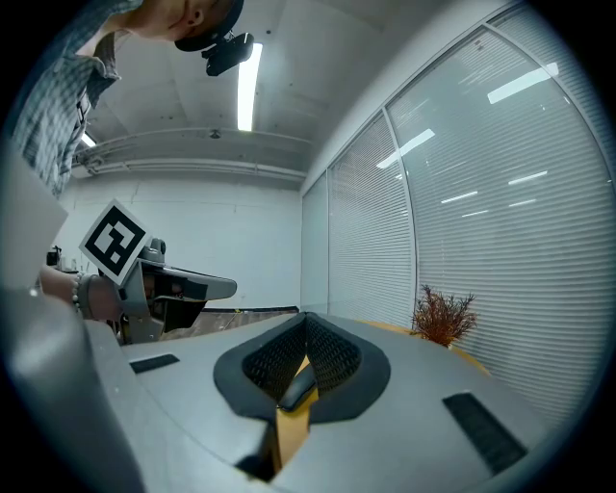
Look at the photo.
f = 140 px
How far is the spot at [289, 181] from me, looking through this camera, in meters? Roughly 2.882 m from the viewpoint.
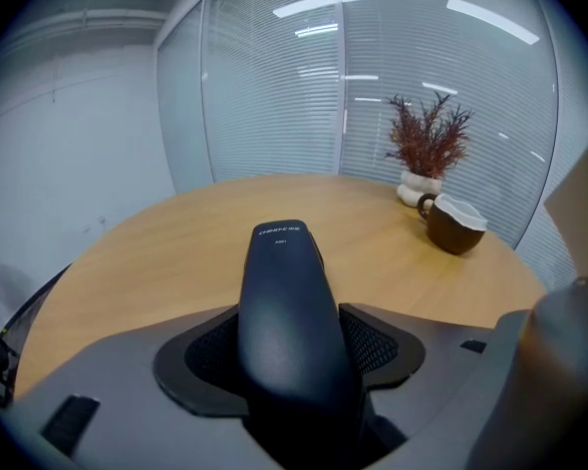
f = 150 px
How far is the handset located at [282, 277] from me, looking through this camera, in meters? Roughly 0.095 m from the viewpoint.
